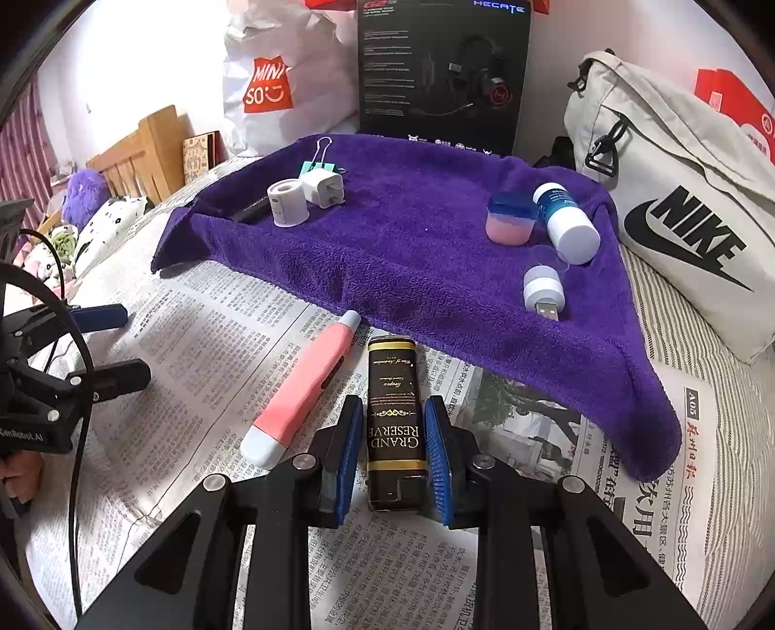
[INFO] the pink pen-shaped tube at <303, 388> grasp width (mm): 17
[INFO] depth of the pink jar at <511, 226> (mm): 186
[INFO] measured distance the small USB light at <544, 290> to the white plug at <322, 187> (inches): 7.2
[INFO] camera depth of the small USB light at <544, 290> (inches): 5.5
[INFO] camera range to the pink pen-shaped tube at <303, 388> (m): 0.123
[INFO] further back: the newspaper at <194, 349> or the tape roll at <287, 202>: tape roll
